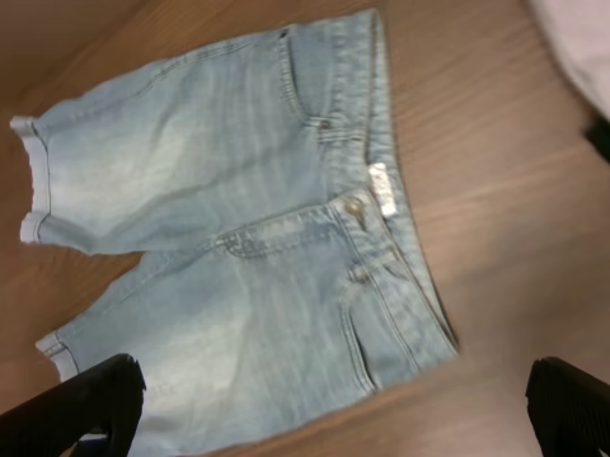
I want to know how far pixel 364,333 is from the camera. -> about 16.4 inches
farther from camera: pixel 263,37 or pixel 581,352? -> pixel 263,37
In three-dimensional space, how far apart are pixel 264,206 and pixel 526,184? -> about 10.5 inches
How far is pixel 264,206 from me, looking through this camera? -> about 18.4 inches
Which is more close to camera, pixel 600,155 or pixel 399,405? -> pixel 600,155
